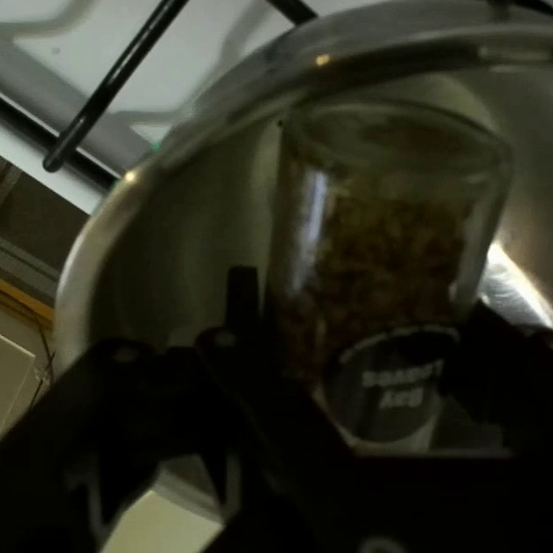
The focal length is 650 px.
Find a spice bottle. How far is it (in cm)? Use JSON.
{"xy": [395, 170], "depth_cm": 11.0}
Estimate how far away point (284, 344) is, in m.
0.13
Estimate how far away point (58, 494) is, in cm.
8.6
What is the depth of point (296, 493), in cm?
7.7
